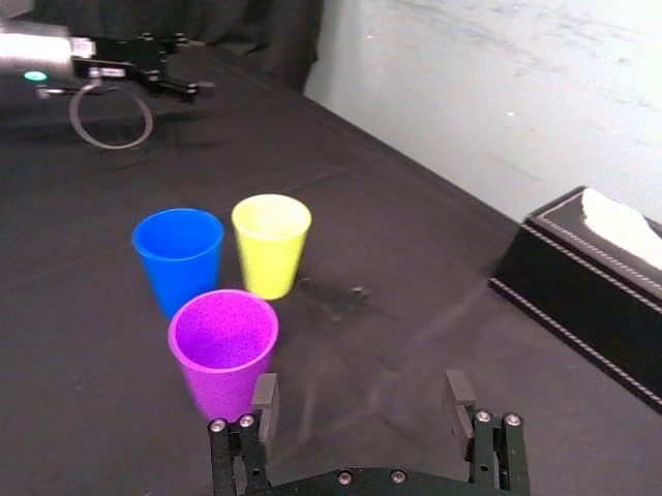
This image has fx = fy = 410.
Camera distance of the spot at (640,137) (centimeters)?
62.0 centimeters
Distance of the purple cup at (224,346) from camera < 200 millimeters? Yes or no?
no
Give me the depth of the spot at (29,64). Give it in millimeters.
418 millimeters
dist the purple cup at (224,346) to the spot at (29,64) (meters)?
0.372 meters
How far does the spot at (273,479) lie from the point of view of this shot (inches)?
10.5 inches
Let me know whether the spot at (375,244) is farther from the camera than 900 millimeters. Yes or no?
no
